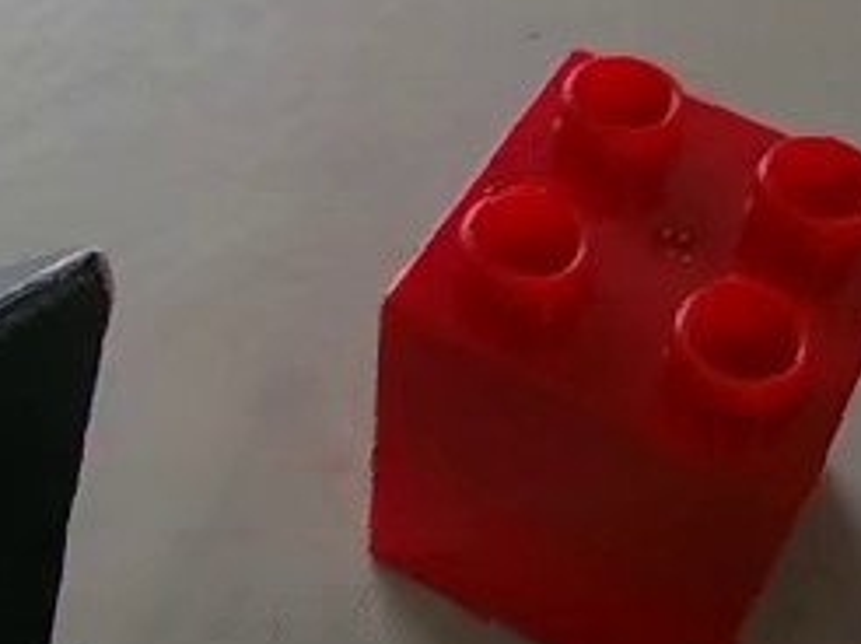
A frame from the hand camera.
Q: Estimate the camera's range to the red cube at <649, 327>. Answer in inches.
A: 4.1 inches
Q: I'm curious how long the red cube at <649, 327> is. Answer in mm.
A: 49 millimeters
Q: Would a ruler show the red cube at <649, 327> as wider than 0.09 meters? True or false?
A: false
